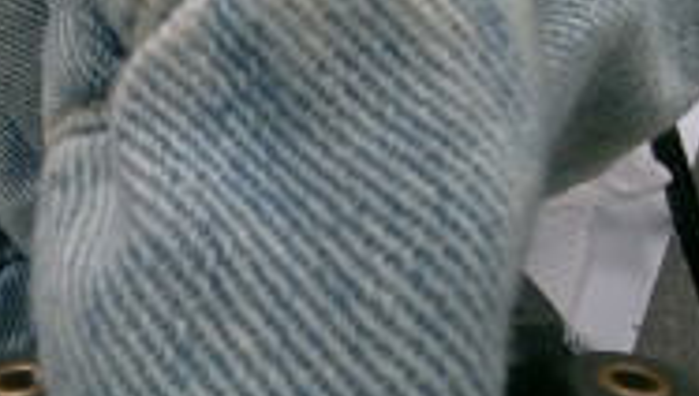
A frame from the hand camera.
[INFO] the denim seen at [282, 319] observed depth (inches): 2.2
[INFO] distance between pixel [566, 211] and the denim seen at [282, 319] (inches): 12.2
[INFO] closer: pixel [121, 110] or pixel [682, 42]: pixel [121, 110]
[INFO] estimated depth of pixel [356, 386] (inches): 2.2
